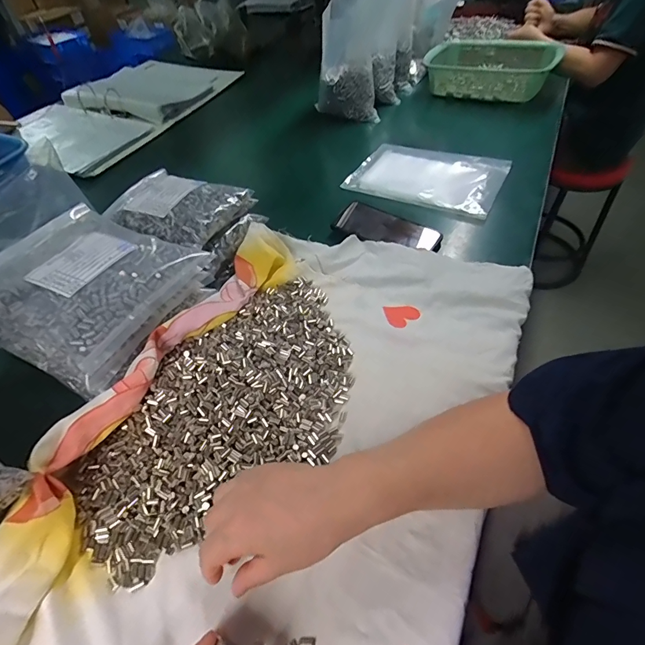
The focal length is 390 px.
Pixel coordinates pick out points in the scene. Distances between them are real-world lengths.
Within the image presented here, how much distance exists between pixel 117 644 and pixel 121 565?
0.054m

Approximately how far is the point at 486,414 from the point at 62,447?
1.234ft

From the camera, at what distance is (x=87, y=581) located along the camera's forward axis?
326mm

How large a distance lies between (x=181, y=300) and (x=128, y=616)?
1.024ft

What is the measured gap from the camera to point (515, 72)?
853 millimetres

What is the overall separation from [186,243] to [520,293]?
1.442 ft

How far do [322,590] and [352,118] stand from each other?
92.4cm

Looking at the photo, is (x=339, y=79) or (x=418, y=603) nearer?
(x=418, y=603)

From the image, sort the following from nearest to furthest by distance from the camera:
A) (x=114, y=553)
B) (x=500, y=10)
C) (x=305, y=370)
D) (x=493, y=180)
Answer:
(x=114, y=553) < (x=305, y=370) < (x=493, y=180) < (x=500, y=10)

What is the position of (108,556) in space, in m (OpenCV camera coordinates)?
(-0.184, 0.201, 0.337)

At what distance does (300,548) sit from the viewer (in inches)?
10.36

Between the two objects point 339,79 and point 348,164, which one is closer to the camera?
point 339,79

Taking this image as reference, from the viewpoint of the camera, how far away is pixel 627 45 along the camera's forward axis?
2.910ft

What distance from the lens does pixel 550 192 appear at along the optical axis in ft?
4.896

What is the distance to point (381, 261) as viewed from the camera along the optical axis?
581mm

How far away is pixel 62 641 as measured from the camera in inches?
11.65

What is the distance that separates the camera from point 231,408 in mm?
404

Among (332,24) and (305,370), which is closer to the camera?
(305,370)

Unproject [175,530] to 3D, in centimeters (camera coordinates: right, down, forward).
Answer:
(-13.0, 18.3, 34.6)

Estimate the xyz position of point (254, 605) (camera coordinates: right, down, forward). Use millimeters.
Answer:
(-54, 224, 310)

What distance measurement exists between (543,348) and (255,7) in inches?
74.37

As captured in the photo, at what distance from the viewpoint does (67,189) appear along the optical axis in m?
0.523

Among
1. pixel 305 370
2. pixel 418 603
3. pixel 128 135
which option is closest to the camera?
pixel 418 603
